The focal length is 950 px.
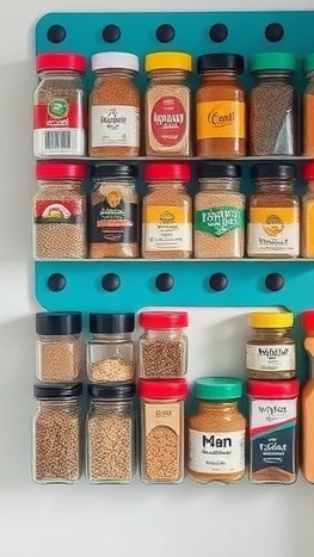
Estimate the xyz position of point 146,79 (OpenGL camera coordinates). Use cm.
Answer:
(-1, 27, -126)

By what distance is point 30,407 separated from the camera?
130 cm

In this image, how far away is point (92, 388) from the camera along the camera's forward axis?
1231 millimetres

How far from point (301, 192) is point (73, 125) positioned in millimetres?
310

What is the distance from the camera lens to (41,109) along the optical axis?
3.96 ft

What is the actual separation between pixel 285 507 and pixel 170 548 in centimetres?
17

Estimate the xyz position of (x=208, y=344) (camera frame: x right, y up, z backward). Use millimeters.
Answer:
(69, -88, -1276)

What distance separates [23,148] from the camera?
128cm

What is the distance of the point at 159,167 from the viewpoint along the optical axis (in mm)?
1207

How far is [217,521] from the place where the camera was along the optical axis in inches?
50.5

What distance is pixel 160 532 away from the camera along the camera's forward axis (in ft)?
4.23

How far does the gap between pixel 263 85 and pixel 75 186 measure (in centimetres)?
27

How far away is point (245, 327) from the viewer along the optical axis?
1.27m

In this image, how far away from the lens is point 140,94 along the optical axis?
1.24 meters

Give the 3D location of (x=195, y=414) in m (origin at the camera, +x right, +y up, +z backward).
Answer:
(0.05, -0.18, -1.25)

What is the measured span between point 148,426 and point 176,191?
30cm

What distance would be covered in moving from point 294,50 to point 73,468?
2.02ft

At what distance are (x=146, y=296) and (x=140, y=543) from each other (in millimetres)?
334
